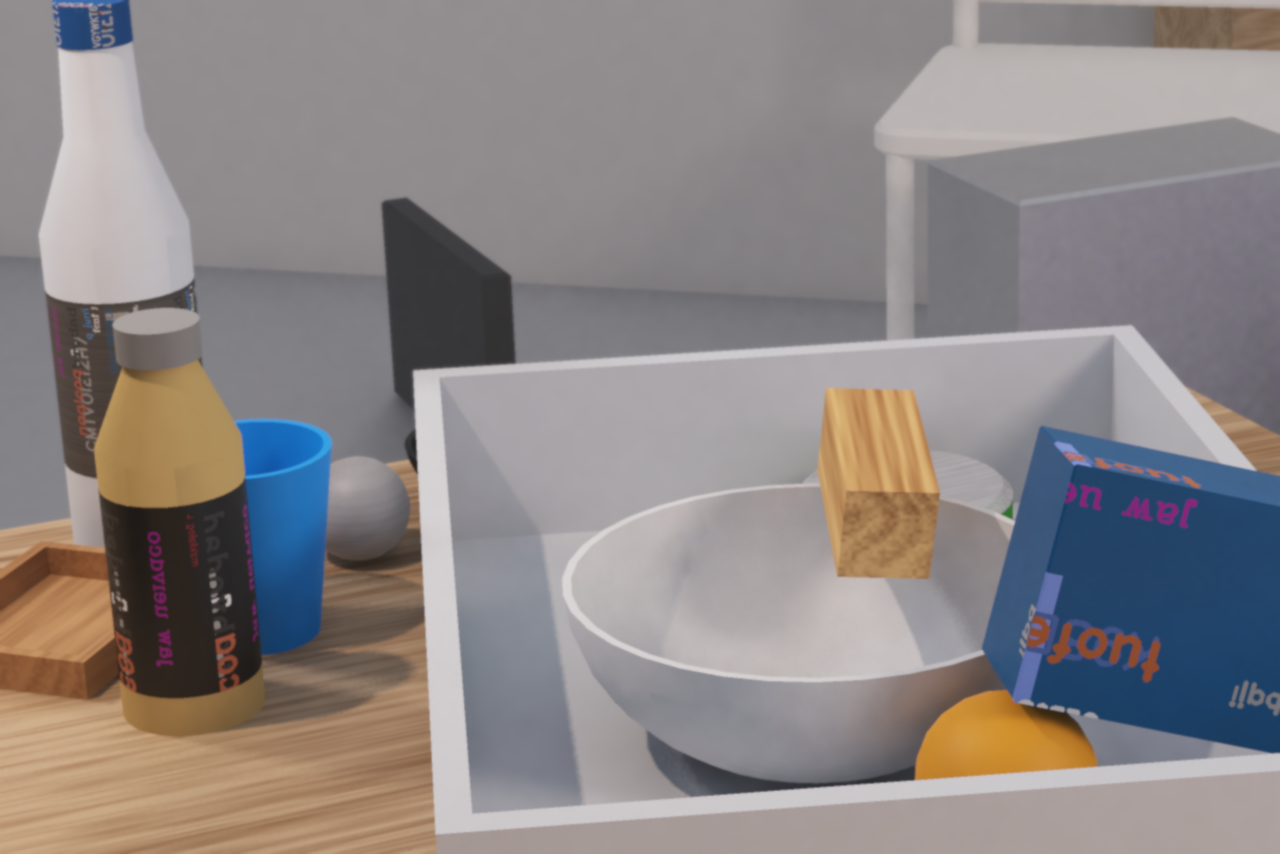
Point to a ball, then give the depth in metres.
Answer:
(365,509), 1.113 metres

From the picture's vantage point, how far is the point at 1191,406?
1.057 metres

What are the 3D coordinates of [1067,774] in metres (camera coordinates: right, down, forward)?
(0.120, 0.098, 0.775)

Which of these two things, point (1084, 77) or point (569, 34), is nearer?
point (1084, 77)

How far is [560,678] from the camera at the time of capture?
1016mm

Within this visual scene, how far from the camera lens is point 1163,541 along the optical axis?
82.3 centimetres

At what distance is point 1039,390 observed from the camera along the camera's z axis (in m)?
1.148

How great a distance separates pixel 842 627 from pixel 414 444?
0.260m

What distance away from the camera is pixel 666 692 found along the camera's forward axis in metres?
0.888

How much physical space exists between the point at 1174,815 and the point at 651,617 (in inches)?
10.63

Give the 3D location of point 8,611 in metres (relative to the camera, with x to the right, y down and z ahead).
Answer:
(-0.250, 0.073, 1.093)

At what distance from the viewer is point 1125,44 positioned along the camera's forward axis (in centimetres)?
353.9

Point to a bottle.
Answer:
[177,535]

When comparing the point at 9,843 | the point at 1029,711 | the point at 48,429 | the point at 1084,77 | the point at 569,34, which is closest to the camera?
the point at 1029,711

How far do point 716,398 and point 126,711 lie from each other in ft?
0.923

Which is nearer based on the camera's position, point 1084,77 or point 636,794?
point 636,794

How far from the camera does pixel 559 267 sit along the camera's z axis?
3.868 m

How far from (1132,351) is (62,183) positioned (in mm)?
435

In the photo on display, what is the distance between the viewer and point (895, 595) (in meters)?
1.015
